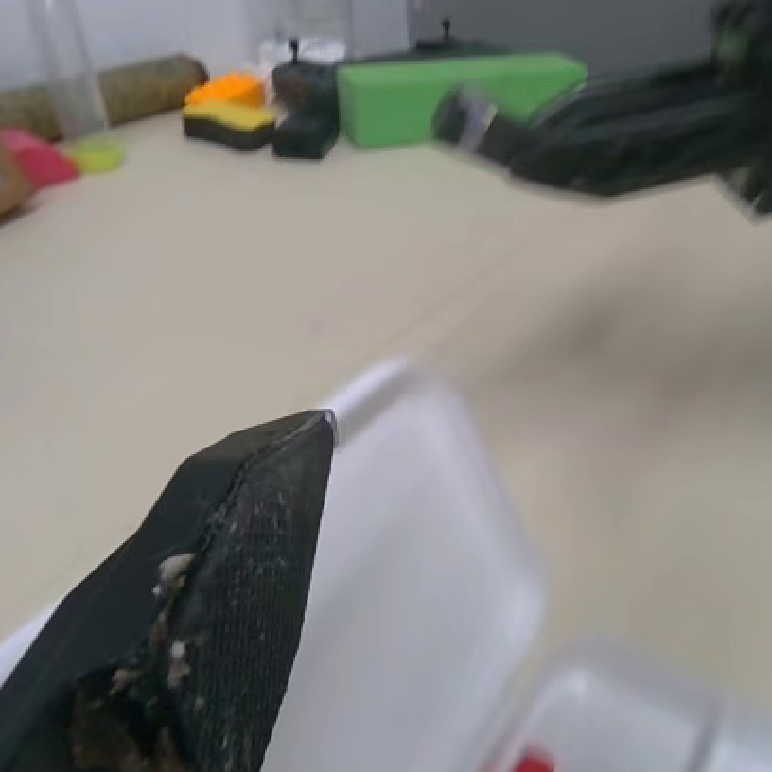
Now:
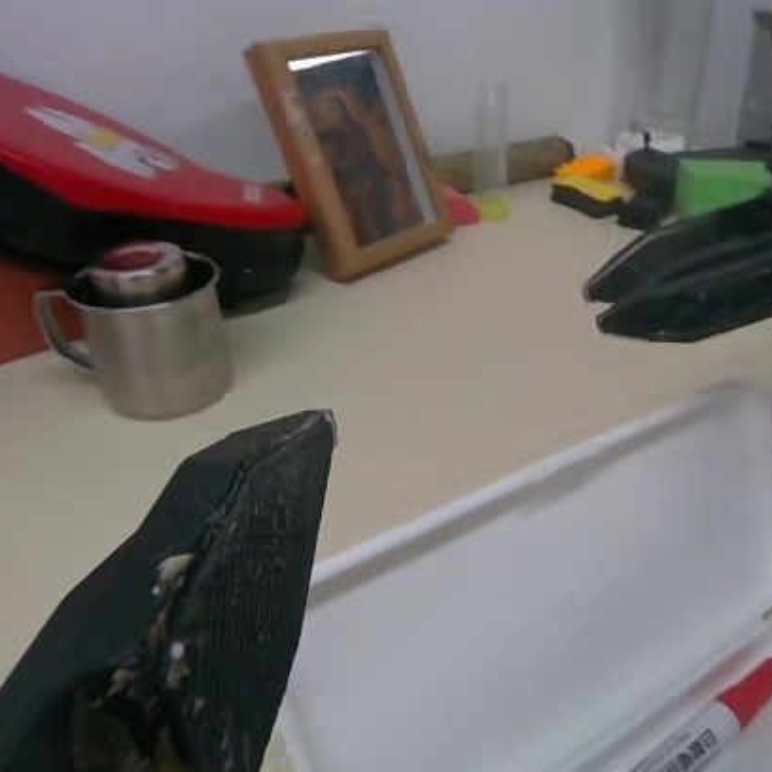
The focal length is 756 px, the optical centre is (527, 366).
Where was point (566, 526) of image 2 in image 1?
hidden
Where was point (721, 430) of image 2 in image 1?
[384, 448]
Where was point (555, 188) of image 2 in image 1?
[186, 121]
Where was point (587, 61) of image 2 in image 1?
out of view
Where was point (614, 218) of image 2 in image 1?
[268, 149]
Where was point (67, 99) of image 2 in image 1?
out of view
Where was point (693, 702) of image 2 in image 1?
out of view
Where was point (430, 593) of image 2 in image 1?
out of view
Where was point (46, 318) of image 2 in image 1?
out of view
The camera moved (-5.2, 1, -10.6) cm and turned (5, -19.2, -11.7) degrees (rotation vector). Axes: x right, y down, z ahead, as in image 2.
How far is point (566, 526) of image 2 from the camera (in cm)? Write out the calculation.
Match in image 1: hidden, so can't triangulate
Depth by eye ≈ 24.5 cm
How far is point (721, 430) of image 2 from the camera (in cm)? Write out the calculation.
Match in image 1: (384, 448)
Lens distortion: small
Without the rotation = (384, 448) rotated by (-5, 19.2, 11.7) degrees = (617, 510)
Disparity in x = 617 - 721 = -104 px
Pixels from centre = 617 - 527 = 90 px
Depth = (focal length × move right - pixels from centre × move ahead) / disparity = (756 × (-5.2) - 90 × (-10.6)) / (-104) = (-3931.2 - (-954)) / (-104) = -2977.2 / (-104) = 28.6 cm
